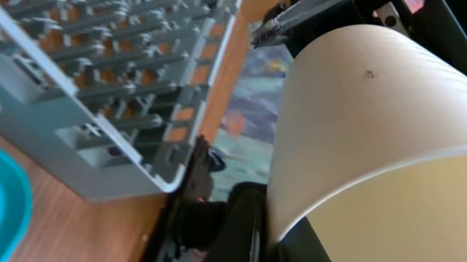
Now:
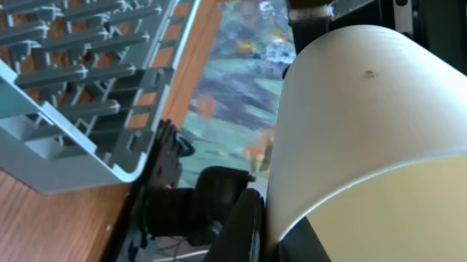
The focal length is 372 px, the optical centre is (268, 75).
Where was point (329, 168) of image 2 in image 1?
on the gripper
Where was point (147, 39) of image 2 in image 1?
[186, 57]
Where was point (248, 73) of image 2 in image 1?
[276, 92]
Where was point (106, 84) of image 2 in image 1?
[146, 100]
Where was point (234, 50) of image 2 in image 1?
[262, 69]
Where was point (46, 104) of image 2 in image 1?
[99, 115]
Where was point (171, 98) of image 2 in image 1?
[205, 115]
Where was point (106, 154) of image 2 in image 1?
[147, 165]
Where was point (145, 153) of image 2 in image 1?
[183, 164]
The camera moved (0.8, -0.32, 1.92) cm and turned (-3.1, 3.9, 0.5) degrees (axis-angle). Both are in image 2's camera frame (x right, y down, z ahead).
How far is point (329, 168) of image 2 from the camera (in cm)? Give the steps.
Match in image 1: it moves with the camera, so can't triangulate
Estimated depth ~ 7.4 cm
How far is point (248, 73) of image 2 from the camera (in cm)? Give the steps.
Match in image 1: (276, 92)
Lens distortion: small
Corrected for the turn = (276, 92) rotated by (3.1, -3.9, -0.5) degrees = (251, 72)
Disparity in x = 251 - 248 = 3 px, too small to triangulate
Estimated depth ~ 103.5 cm
